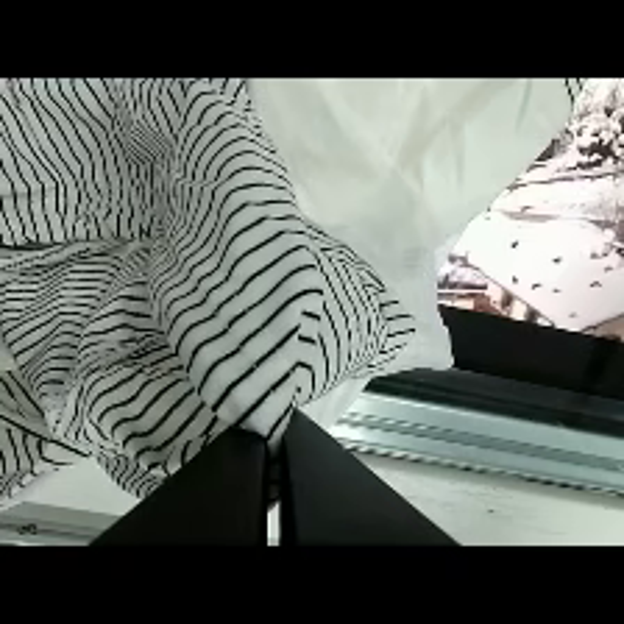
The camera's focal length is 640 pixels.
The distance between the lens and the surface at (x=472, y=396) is 361 millimetres.
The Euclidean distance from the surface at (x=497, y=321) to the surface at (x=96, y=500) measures 249 millimetres.
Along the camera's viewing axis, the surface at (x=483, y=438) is 370 millimetres out.
